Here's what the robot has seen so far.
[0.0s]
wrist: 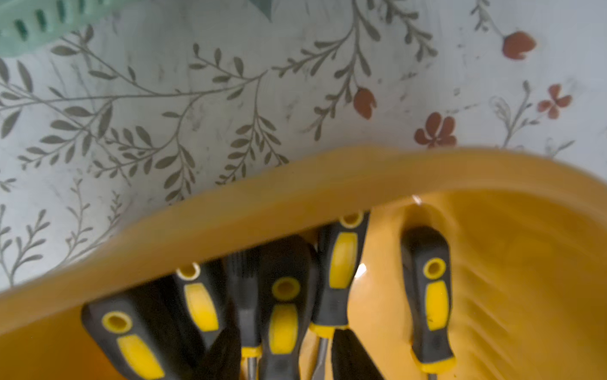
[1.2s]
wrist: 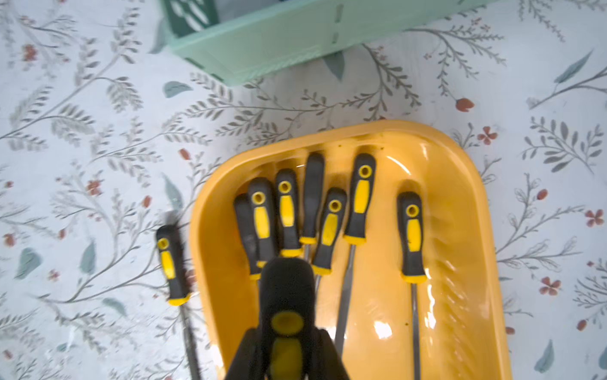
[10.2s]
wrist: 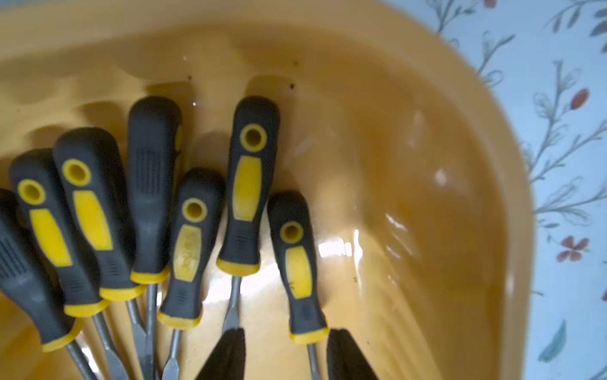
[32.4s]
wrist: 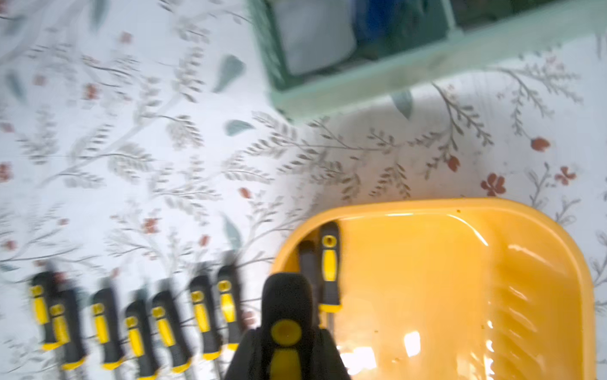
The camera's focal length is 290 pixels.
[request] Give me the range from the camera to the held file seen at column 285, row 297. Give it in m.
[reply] around 0.077 m
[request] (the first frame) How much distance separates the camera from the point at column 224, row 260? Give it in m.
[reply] around 0.102 m
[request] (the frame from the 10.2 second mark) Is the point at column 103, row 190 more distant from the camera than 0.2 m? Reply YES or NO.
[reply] NO
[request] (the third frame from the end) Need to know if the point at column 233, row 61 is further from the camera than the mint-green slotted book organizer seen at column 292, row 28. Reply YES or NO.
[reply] YES
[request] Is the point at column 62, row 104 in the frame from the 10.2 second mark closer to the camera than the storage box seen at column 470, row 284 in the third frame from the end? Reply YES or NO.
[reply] YES
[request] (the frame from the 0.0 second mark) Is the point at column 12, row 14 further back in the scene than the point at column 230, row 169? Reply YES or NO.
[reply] NO
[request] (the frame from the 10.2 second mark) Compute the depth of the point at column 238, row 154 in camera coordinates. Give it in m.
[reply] around 0.094 m
